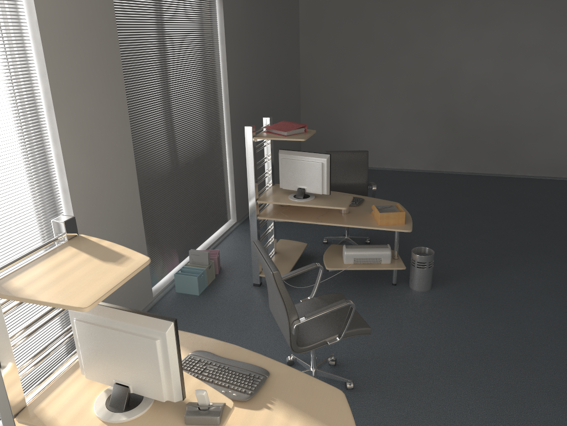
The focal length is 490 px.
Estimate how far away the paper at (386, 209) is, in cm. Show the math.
Opposite edges: (375, 207), (399, 212)
Physical span: about 22.1 cm
Span in the image = sqrt((399 - 375)^2 + (212 - 207)^2) = 25 px
Distance from the camera = focal length * physical span / span in the image = 490 * 22.1 / 25 = 433.2 cm
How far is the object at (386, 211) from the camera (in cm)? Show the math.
Opposite edges: (372, 213), (404, 212)
Physical span: about 29.0 cm
Span in the image = sqrt((404 - 372)^2 + (213 - 212)^2) = 32 px
Distance from the camera = focal length * physical span / span in the image = 490 * 29.0 / 32 = 444.1 cm
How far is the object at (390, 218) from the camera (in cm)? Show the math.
Opposite edges: (373, 217), (405, 219)
Physical span: about 28.1 cm
Span in the image = sqrt((405 - 373)^2 + (219 - 217)^2) = 32 px
Distance from the camera = focal length * physical span / span in the image = 490 * 28.1 / 32 = 430.3 cm
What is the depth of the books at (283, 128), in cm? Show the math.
Opposite edges: (267, 125), (306, 132)
Physical span: about 36.3 cm
Span in the image = sqrt((306 - 267)^2 + (132 - 125)^2) = 40 px
Distance from the camera = focal length * physical span / span in the image = 490 * 36.3 / 40 = 444.7 cm
